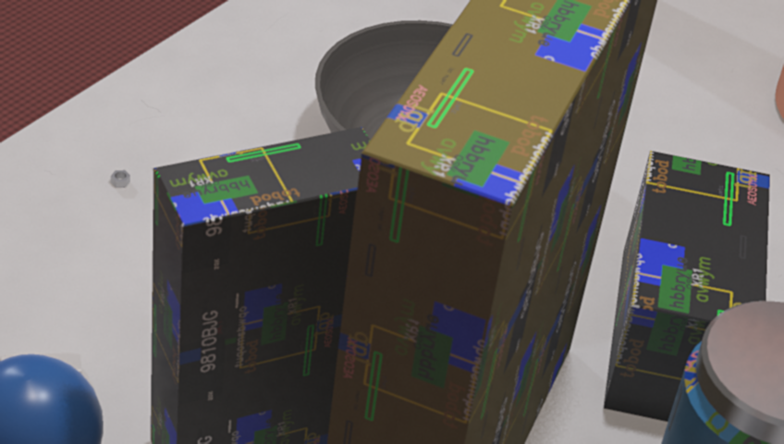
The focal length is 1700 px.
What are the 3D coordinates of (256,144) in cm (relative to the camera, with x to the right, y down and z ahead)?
(-8.0, -4.5, 99.7)

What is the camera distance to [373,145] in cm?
58.4

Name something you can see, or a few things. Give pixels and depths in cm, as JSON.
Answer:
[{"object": "nut", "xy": [120, 175], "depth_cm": 96.1}]

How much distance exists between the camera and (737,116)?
1066mm

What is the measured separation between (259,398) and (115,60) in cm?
158.7

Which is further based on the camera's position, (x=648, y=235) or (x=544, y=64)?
(x=648, y=235)

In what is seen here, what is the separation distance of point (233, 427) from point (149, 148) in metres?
0.255

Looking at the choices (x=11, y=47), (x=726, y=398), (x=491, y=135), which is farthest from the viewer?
(x=11, y=47)

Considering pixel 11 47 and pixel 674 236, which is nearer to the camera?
pixel 674 236

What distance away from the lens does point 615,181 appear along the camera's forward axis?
3.301 ft

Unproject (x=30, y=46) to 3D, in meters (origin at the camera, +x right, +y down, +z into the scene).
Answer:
(-0.491, -0.238, 2.304)

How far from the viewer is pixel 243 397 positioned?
769mm

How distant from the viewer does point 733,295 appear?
2.728 ft

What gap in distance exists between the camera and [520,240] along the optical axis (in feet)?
2.010

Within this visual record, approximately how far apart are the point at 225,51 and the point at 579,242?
361 millimetres

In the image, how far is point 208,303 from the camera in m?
0.718

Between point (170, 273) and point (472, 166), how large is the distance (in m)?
0.186

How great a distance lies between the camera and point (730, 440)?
0.698 m
